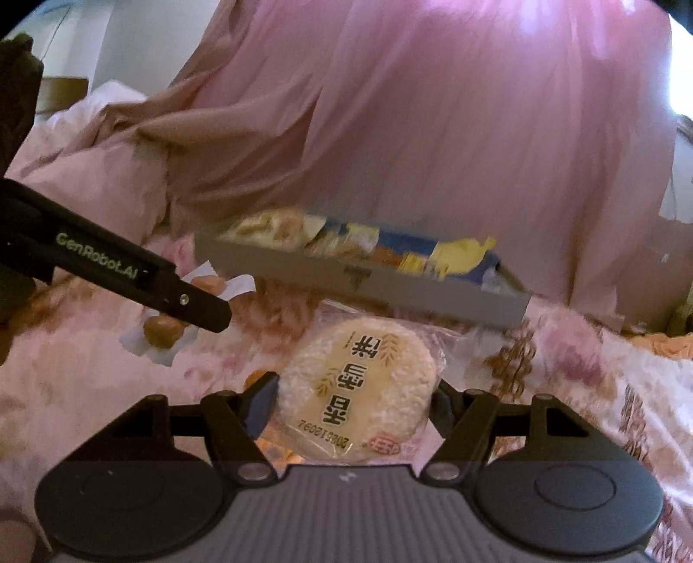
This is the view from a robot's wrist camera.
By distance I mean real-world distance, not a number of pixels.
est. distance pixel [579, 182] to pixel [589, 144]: 9.1 cm.
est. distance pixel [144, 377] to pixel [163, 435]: 23.2 cm.
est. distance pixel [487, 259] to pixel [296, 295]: 27.3 cm.
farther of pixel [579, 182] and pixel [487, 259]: Pixel [579, 182].
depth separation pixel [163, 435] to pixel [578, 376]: 19.7 cm.
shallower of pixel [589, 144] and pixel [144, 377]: Pixel [144, 377].
